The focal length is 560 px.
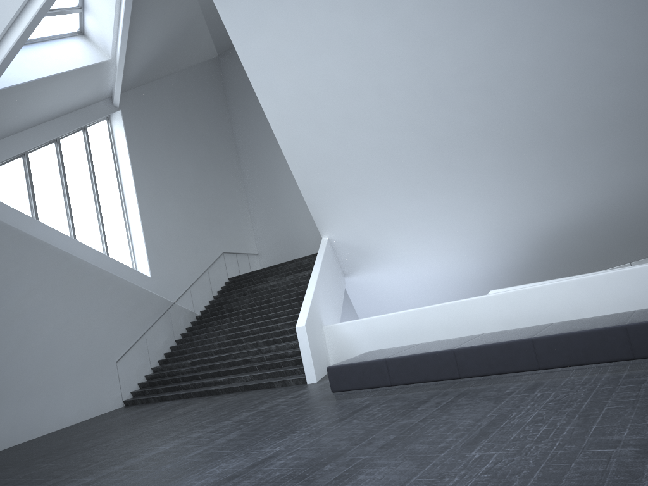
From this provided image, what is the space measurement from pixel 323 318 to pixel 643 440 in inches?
404

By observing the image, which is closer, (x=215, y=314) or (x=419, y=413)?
(x=419, y=413)

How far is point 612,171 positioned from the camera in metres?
11.8

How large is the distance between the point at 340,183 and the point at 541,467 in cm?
1178

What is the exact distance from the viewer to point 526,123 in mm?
11612

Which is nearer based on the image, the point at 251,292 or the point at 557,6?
the point at 557,6

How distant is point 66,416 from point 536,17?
13.7m

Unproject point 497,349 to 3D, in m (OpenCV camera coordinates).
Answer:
(2.42, 1.48, 7.81)

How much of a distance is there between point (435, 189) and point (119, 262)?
9777 mm

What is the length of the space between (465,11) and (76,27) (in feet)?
36.3

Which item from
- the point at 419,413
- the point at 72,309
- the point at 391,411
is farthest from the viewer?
the point at 72,309

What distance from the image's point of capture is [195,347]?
17478 mm

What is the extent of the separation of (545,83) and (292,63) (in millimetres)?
5371

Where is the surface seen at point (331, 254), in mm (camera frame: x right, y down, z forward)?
(233, 375, 17964)

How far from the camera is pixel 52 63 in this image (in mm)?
14114

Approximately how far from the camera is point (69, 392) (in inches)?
562

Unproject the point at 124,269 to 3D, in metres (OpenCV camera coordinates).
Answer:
(-6.18, 0.83, 17.38)

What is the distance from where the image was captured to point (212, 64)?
27002 mm

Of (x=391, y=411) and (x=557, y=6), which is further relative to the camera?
(x=557, y=6)

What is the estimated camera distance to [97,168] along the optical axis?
18272mm

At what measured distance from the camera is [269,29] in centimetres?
1202

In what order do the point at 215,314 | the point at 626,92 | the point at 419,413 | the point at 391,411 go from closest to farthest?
the point at 419,413
the point at 391,411
the point at 626,92
the point at 215,314

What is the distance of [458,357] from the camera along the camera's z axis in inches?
320
